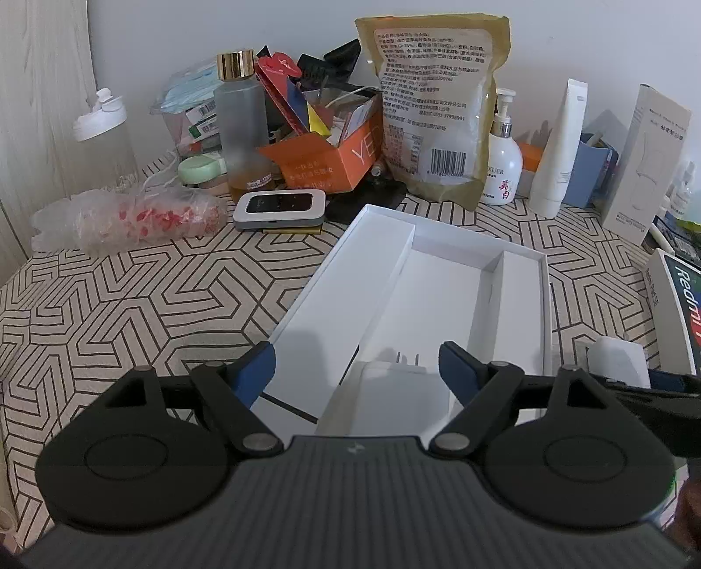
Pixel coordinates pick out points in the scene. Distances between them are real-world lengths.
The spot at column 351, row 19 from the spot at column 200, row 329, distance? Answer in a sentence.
I'd say 0.464 meters.
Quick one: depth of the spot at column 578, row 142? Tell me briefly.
Somewhere near 0.303 meters.
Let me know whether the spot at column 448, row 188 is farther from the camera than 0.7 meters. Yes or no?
No
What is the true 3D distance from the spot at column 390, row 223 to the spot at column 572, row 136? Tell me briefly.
Estimated: 0.245 meters.
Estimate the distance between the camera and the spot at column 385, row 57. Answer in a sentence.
I'd estimate 0.324 meters.
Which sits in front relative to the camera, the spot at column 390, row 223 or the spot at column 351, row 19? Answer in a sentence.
I'd say the spot at column 390, row 223.
